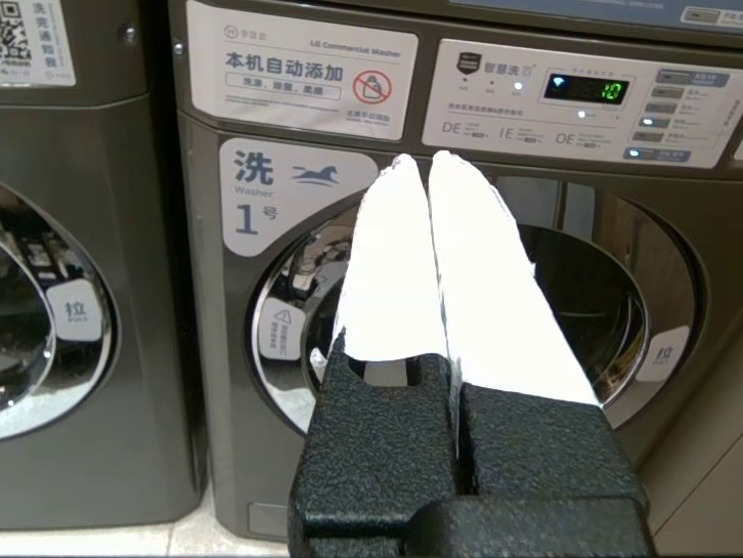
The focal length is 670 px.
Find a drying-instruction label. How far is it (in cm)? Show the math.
Pixel: (293, 73)
Edge pixels: (190, 56), (408, 89)
Span in pixels = sqrt((408 - 190)^2 + (89 - 56)^2) = 220 px
Physical span: about 18.7 cm
Depth = focal length * physical span / span in pixels = 670 * 18.7 / 220 = 57.0 cm
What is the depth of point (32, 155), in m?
0.637
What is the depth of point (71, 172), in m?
0.657
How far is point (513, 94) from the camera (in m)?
0.566
